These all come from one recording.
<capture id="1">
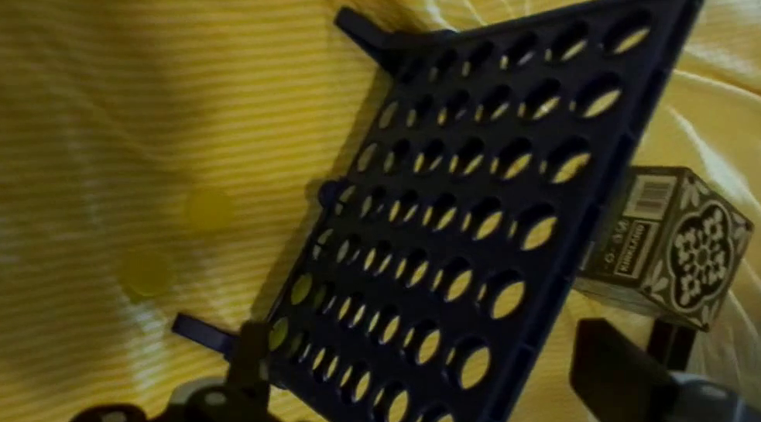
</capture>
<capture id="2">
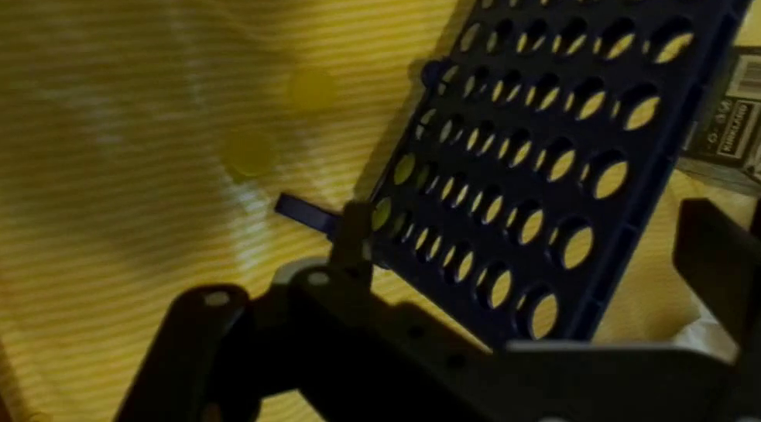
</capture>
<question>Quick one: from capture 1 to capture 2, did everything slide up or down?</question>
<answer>up</answer>
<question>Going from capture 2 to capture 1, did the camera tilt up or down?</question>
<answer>up</answer>
